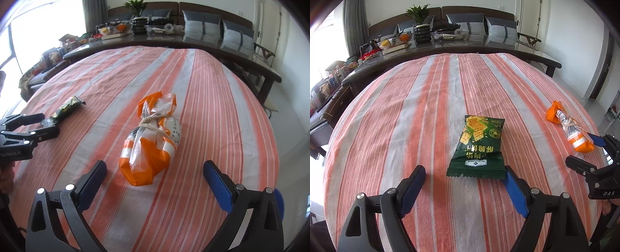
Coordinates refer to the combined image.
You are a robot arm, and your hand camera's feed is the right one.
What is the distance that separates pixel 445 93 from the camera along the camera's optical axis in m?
0.206

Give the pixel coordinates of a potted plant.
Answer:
[422,25]

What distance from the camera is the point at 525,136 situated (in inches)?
5.76

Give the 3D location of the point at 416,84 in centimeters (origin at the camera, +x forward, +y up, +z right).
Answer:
(23.2, 10.9, -10.2)

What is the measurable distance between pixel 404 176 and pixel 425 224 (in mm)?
57

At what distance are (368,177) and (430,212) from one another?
0.091m

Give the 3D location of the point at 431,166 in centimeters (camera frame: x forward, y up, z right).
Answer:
(12.2, -3.5, -3.4)

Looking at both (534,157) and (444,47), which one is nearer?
(534,157)

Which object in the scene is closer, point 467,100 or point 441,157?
point 441,157

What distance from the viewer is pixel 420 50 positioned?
388mm

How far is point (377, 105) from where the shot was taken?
7.50 inches

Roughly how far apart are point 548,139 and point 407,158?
195 millimetres

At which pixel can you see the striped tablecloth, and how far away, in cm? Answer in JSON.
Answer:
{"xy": [426, 100], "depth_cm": 19.2}

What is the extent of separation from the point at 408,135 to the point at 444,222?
11.4cm

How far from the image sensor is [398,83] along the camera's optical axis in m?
0.241

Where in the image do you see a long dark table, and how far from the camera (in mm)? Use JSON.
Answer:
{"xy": [484, 45], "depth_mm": 420}

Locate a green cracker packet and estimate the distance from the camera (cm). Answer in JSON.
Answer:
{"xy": [477, 146], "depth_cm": 11.7}

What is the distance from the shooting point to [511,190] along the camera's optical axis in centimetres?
8.9

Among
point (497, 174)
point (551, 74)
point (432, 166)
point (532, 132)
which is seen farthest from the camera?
point (551, 74)

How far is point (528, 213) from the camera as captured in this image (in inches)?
2.08

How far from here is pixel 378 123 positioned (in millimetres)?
160
